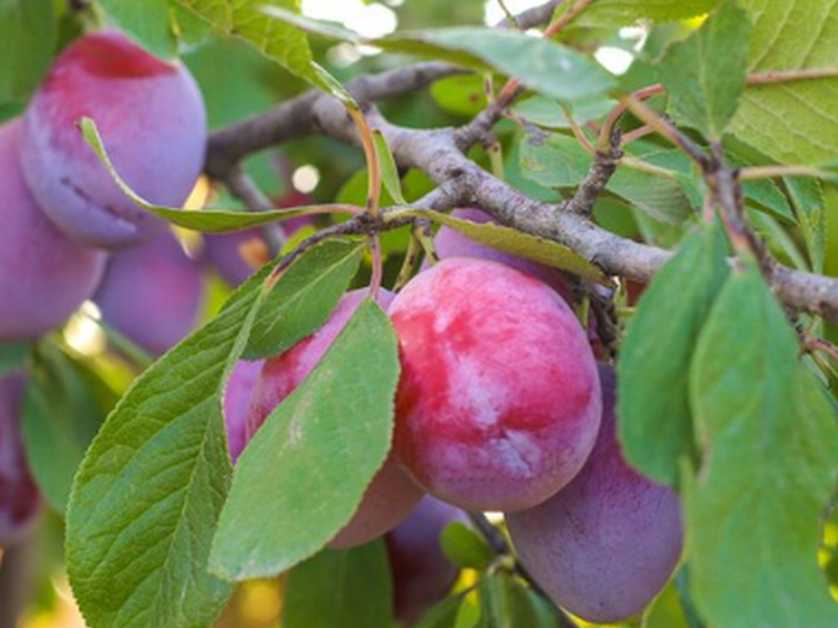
Input: If you measured the plum cluster seen at column 494, row 437 with a tape, what would you get along its longest side?
1. 10 mm
2. 39 mm
3. 19 mm
4. 77 mm
Output: 4
Input: What gripper opening do I need for the plum seen at column 602, row 532?
1. 33 mm
2. 52 mm
Output: 1
Input: Can you measure the plum cluster seen at column 494, row 437 to the plum seen at column 602, row 532?
1. 39 mm
2. 82 mm
Output: 1
